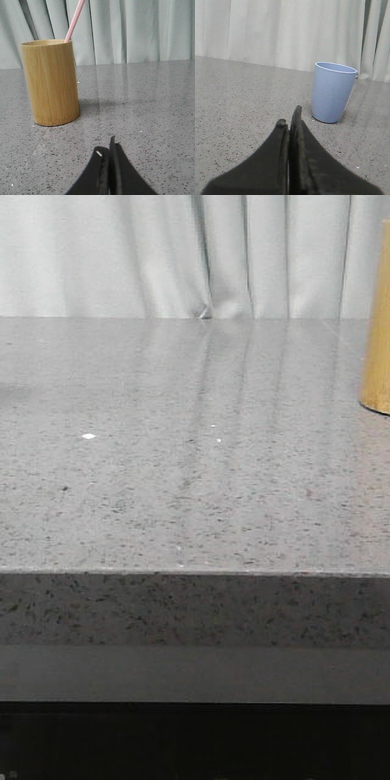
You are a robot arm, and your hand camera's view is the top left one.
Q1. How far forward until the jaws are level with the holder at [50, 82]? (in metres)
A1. approximately 0.227m

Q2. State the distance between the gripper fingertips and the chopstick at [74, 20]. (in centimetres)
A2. approximately 27.3cm

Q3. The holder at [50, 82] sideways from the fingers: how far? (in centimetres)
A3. left by 8.6cm

